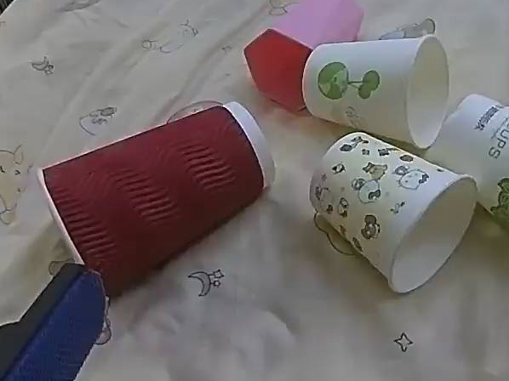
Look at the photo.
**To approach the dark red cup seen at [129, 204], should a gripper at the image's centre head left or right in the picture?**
Left.

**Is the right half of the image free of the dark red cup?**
Yes.

